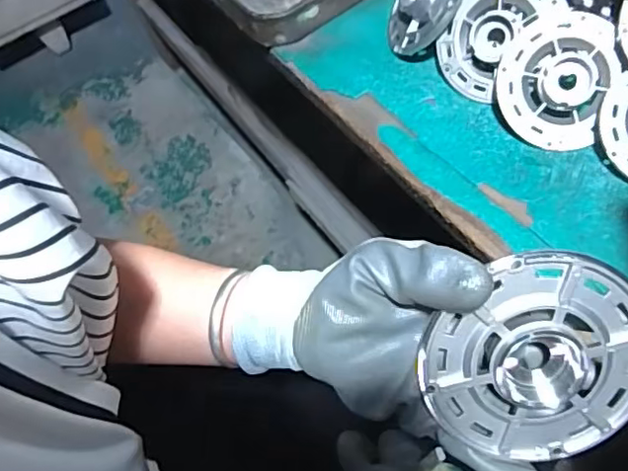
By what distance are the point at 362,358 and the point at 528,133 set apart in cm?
29.9

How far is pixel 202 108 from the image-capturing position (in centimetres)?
164.7

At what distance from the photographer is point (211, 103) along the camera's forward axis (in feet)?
5.446

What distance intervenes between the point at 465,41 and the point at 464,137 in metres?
0.092

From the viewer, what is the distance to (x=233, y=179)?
1497 millimetres

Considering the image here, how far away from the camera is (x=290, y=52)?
0.641 meters

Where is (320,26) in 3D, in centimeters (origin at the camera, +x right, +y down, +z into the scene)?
(0.7, -22.4, 64.5)

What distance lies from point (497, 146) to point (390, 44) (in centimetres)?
16.5

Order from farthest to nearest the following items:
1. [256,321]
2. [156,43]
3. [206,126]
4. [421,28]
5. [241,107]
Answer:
[156,43] → [206,126] → [241,107] → [421,28] → [256,321]

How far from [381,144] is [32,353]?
14.40 inches

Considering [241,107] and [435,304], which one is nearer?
[435,304]

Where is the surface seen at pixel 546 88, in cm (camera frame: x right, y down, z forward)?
(19.7, -12.4, 49.9)

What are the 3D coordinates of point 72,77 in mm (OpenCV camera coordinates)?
(-704, -461, 1791)

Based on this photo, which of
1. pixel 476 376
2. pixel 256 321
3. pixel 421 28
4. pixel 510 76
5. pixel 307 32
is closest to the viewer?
pixel 476 376

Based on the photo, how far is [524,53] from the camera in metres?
0.504

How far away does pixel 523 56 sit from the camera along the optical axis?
50.5 centimetres

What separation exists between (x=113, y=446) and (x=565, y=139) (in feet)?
1.377

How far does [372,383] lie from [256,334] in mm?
72

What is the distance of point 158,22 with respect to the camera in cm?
145.6

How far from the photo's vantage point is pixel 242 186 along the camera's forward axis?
1.466m

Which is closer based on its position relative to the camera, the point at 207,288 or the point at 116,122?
the point at 207,288

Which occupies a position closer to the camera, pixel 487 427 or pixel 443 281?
pixel 443 281

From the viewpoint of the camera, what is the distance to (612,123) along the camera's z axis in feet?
1.573
